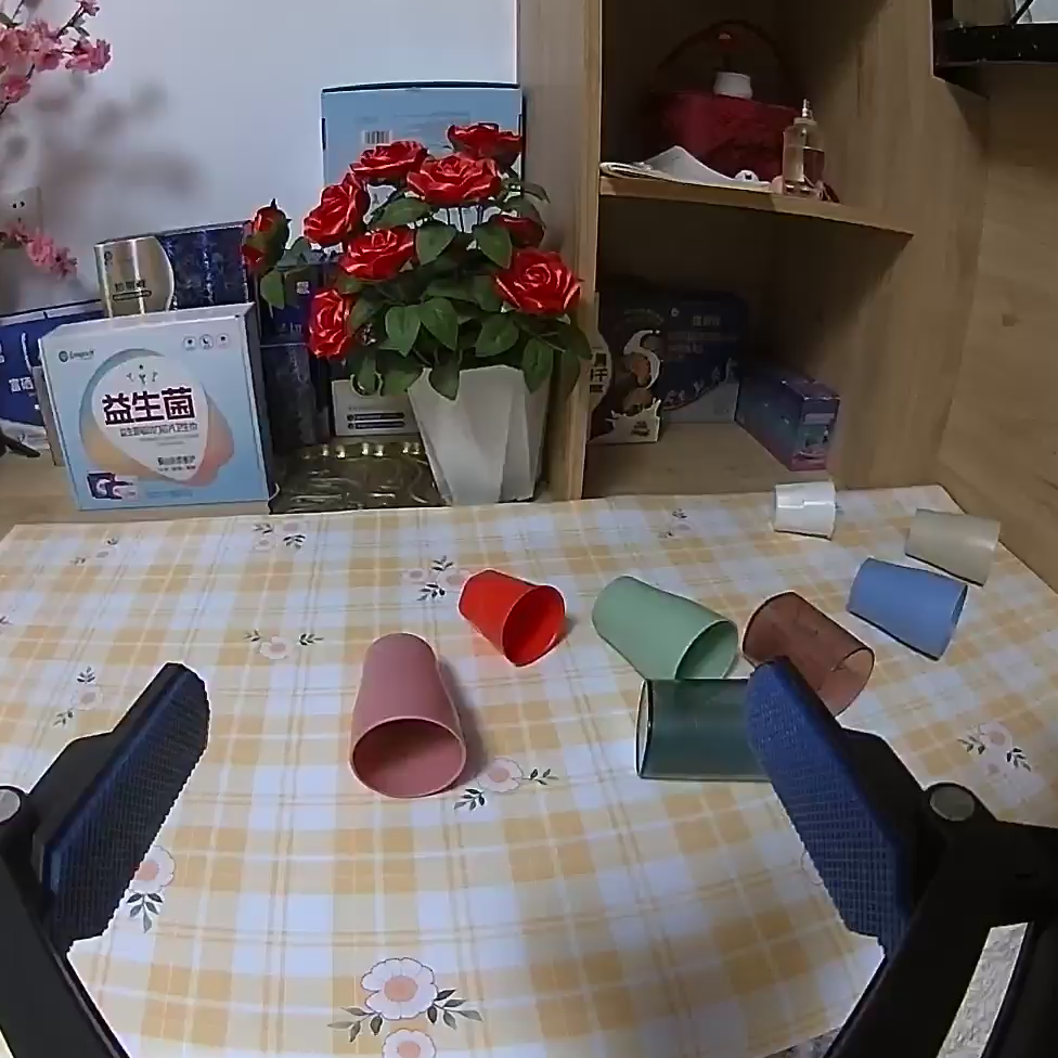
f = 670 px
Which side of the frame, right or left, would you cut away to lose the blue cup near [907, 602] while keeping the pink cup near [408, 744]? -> right
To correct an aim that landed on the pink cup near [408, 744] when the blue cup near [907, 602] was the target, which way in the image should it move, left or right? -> right
